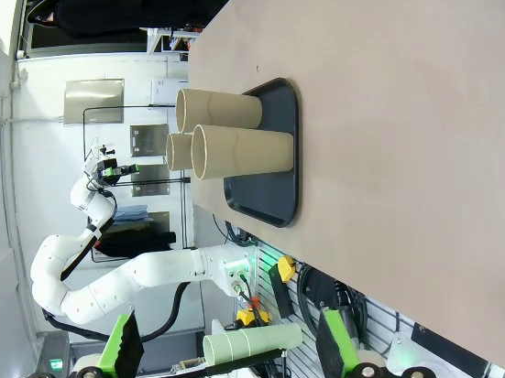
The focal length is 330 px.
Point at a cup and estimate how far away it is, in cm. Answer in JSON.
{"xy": [198, 106], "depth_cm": 57.0}
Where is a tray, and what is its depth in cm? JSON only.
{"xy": [268, 196], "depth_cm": 64.0}
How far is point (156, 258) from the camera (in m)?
0.989
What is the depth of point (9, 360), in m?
3.055
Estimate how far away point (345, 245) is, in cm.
44.1
